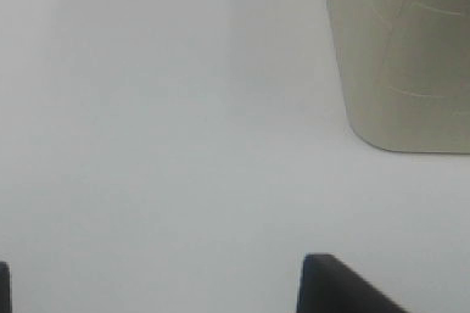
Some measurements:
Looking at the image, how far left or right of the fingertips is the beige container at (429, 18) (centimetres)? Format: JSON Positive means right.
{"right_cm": 15.3}
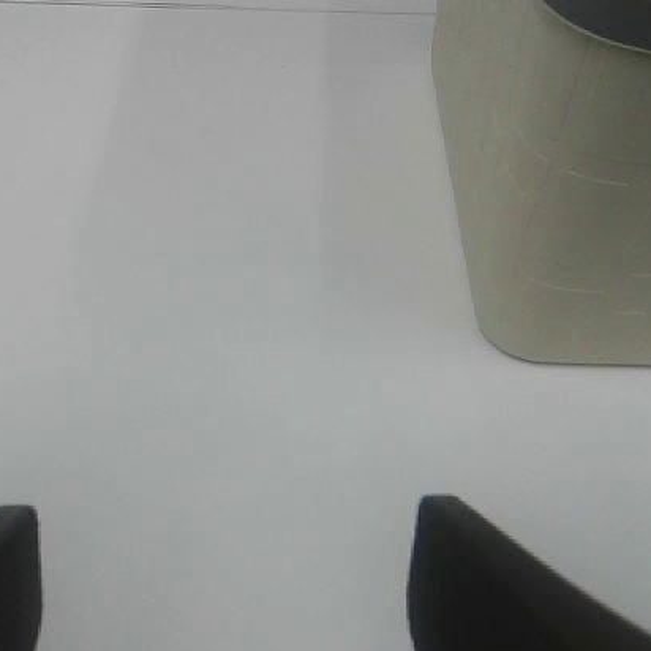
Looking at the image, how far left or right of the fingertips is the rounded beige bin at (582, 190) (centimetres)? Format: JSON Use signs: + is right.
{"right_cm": 15.3}
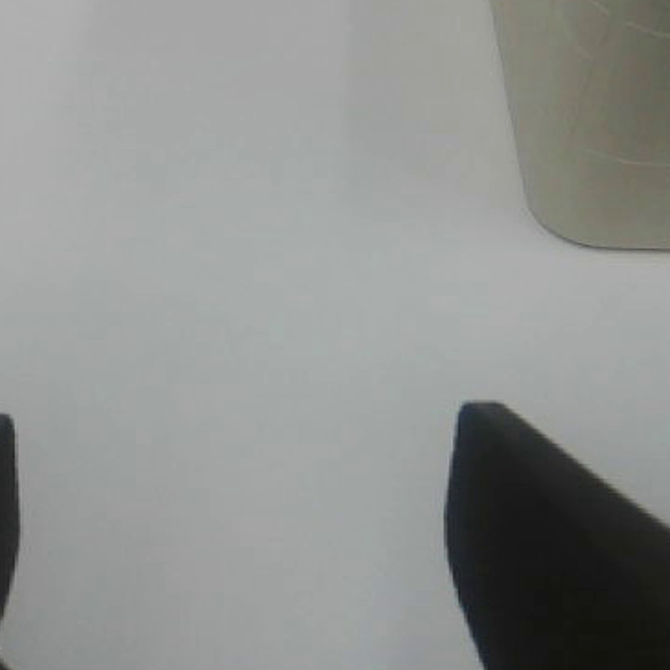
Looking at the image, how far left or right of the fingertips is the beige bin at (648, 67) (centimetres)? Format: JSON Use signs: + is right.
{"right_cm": 15.6}
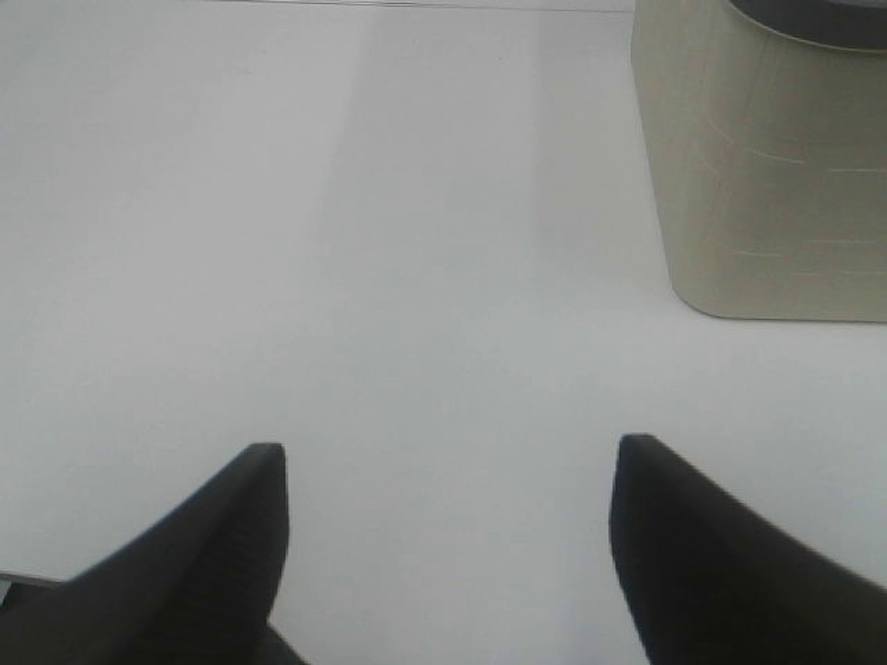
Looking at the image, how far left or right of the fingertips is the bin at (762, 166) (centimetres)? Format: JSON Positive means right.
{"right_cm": 15.3}
